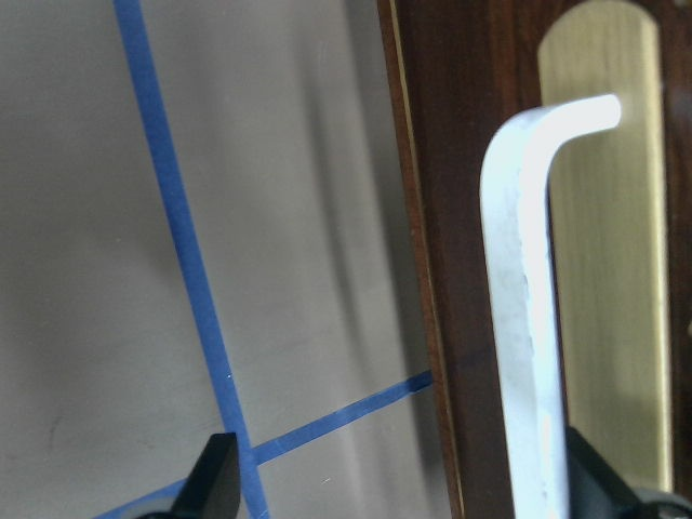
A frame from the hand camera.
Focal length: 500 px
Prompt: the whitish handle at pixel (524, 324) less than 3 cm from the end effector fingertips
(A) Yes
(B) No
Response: B

